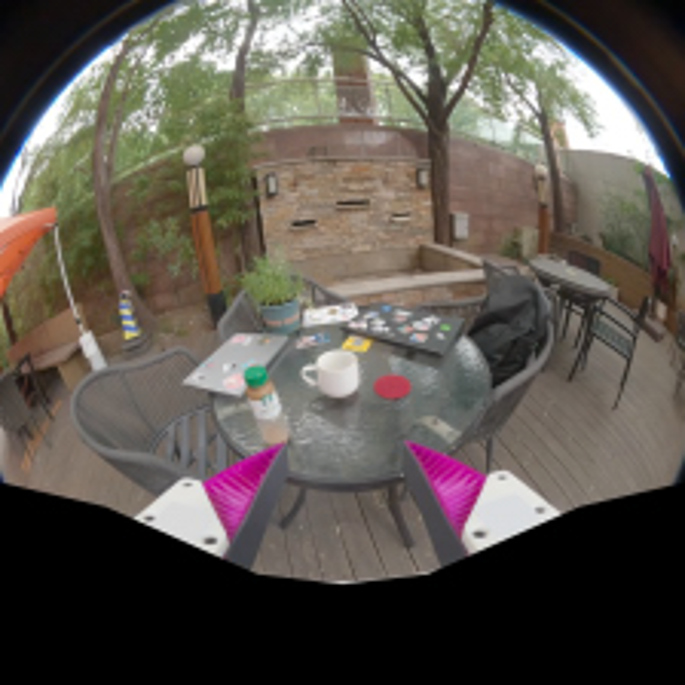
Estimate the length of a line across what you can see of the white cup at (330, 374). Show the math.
Physical span ≈ 10.6 cm
Opposite edges: (330, 353), (330, 396)
Span in pixels = 396 − 353 = 43 px
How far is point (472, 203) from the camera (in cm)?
381.0
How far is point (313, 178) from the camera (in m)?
3.159
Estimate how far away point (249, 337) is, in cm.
95.0
